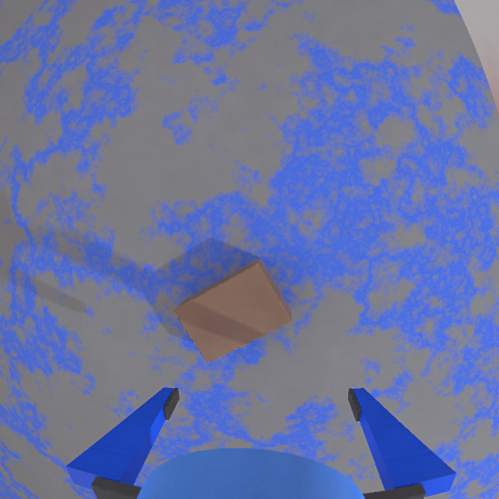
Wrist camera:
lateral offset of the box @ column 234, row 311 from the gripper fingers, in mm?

Left: 17 millimetres.

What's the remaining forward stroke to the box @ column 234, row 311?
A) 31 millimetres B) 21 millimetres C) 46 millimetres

A) 31 millimetres

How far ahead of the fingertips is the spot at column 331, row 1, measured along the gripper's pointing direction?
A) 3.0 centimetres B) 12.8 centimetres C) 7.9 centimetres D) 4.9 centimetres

D) 4.9 centimetres

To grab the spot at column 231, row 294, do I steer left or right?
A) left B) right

A) left

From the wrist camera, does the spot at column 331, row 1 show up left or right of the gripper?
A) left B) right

B) right

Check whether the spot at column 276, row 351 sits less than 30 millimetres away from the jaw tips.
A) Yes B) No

B) No

